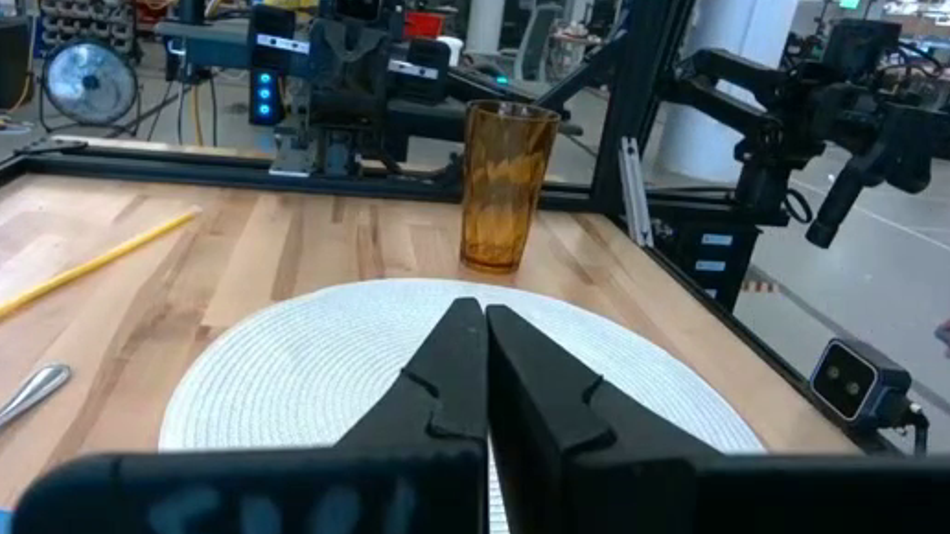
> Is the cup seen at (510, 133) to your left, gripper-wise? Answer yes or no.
No
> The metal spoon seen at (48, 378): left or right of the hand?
left
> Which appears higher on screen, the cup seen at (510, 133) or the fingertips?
The cup seen at (510, 133)
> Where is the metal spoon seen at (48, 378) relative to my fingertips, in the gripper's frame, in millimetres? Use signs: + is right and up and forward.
(-223, -134, 178)
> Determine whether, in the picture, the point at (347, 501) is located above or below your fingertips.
Below
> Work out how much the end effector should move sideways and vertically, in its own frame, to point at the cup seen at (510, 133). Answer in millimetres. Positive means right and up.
(51, -43)
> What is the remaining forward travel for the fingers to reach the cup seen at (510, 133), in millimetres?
398
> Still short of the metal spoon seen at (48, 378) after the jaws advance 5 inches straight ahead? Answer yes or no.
Yes
